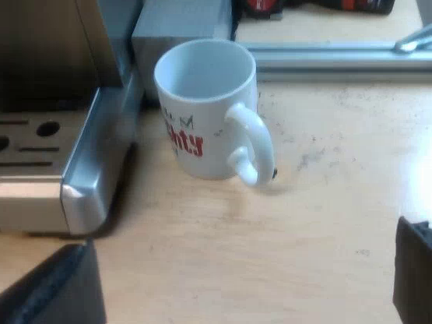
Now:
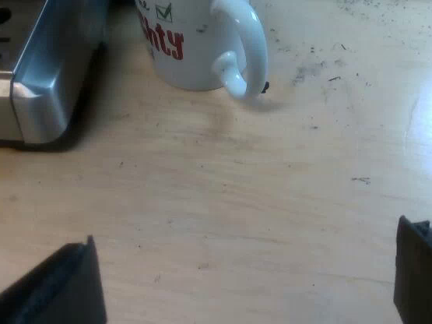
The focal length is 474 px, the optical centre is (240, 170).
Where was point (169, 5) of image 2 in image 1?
[191, 117]
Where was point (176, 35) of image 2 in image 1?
[196, 138]
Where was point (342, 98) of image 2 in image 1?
[341, 180]
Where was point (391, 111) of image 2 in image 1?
[385, 190]
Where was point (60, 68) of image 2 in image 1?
[101, 169]
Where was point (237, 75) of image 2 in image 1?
[249, 166]
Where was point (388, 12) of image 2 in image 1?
[378, 103]
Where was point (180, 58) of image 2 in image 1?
[201, 155]
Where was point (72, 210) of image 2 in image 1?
[110, 291]
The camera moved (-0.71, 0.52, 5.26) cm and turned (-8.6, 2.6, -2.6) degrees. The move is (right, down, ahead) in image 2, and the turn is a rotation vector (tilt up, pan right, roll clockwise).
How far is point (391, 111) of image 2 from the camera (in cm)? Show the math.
Same point in image 1: (385, 190)
Lens distortion: small
Corrected for the turn = (385, 190) rotated by (8.6, -2.6, 2.6) degrees = (363, 125)
Parallax in x = 363 − 391 = -28 px
Pixels from centre = 363 − 240 = 123 px
Depth = (focal length × move right − pixels from centre × move ahead) ÷ parallax = (474 × (-0.71) − 123 × 5.26) ÷ (-28) = (-336.54 − 646.98) ÷ (-28) = -983.52 ÷ (-28) = 35.1 cm
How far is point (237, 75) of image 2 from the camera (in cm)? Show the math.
Same point in image 1: (249, 166)
Lens distortion: small
Corrected for the turn = (249, 166) rotated by (8.6, -2.6, 2.6) degrees = (229, 94)
Parallax in y = 94 − 75 = 19 px
Pixels from centre = 94 − 170 = -76 px
Depth = (focal length × move down − pixels from centre × move ahead) ÷ parallax = (474 × 0.52 − (-76) × 5.26) ÷ 19 = (246.48 − (-399.76)) ÷ 19 = 646.24 ÷ 19 = 34.0 cm
